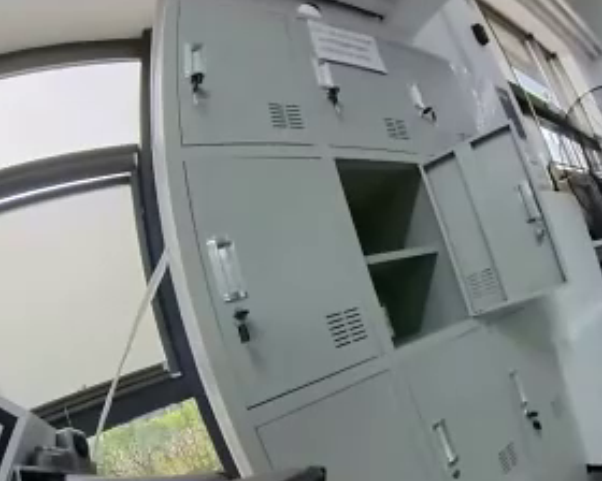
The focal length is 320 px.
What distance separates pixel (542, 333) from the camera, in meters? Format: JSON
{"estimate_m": 0.743}
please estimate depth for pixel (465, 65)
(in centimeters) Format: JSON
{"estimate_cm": 208.4}
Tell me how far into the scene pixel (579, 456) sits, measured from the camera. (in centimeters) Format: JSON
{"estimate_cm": 60.4}
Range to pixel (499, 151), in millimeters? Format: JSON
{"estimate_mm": 664}
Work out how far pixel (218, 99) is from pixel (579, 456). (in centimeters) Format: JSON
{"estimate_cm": 137.3}
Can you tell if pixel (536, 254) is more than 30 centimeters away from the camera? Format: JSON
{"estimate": true}
